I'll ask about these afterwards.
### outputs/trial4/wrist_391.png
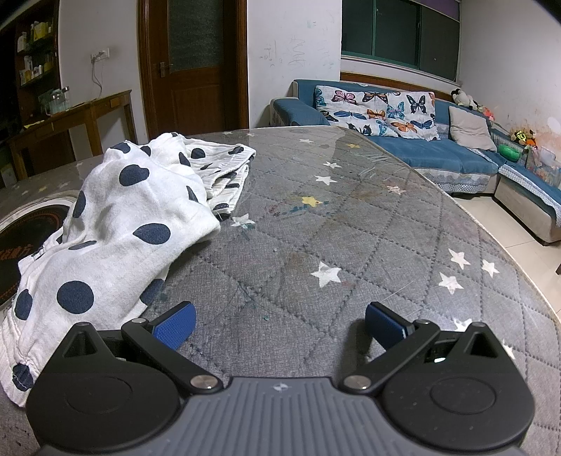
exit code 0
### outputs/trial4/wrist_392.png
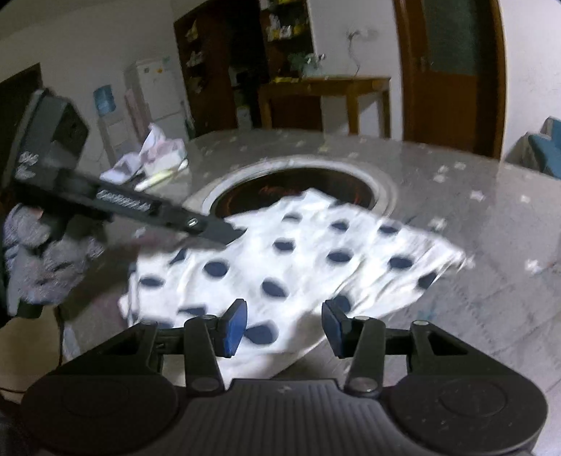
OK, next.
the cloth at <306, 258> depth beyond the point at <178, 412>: 18 cm
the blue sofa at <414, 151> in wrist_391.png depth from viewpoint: 153 cm
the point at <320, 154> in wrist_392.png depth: 53 cm
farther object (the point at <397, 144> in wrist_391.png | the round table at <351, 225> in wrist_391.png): the point at <397, 144> in wrist_391.png
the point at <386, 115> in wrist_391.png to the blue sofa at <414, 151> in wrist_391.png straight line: 52 cm
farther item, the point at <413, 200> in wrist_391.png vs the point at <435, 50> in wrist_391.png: the point at <435, 50> in wrist_391.png
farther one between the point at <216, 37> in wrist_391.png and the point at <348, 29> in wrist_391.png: the point at <348, 29> in wrist_391.png
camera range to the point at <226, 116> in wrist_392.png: 353 cm
